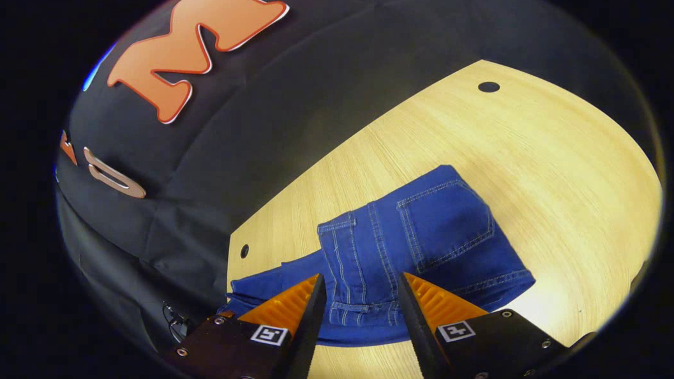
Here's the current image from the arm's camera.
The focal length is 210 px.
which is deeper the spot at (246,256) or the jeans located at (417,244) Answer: the spot at (246,256)
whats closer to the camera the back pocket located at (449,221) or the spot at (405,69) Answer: the back pocket located at (449,221)
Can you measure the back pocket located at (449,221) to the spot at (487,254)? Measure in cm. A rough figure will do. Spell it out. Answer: six centimetres
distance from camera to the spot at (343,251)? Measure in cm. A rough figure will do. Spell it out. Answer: twenty-six centimetres
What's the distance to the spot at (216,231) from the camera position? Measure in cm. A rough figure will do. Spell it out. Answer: sixty-seven centimetres
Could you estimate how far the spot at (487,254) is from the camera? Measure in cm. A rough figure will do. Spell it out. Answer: sixteen centimetres
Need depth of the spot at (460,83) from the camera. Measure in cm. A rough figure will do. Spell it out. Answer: thirty-seven centimetres
